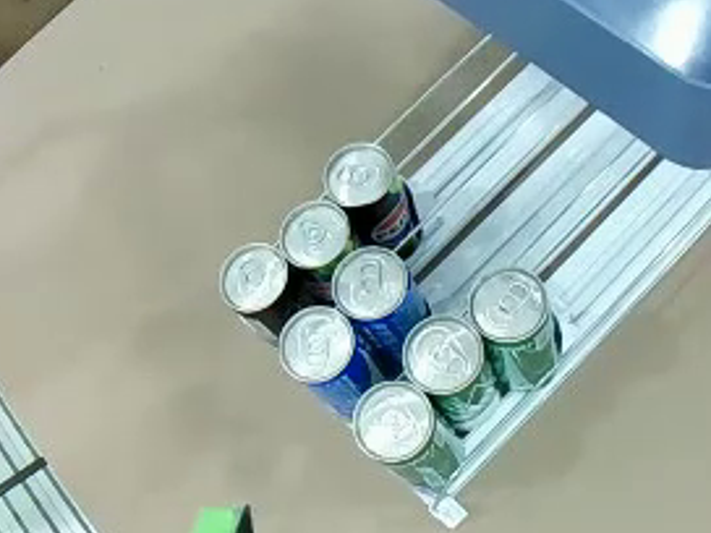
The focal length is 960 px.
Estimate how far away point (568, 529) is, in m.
0.683
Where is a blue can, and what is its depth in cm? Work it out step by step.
Location: (325, 356)
Endpoints: (306, 384), (352, 327)
Size in the image = sqrt((352 - 306)^2 + (384 - 327)^2) = 73 px
Real size: about 4.7 cm
Depth = focal length * real size / size in the image = 960 * 4.7 / 73 = 61.8 cm
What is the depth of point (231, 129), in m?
0.849
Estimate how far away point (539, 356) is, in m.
0.644
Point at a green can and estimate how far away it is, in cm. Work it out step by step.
Location: (511, 309)
Endpoints: (483, 342), (552, 316)
Size in the image = sqrt((552 - 483)^2 + (342 - 316)^2) = 74 px
Real size: about 4.6 cm
Depth = focal length * real size / size in the image = 960 * 4.6 / 74 = 59.7 cm
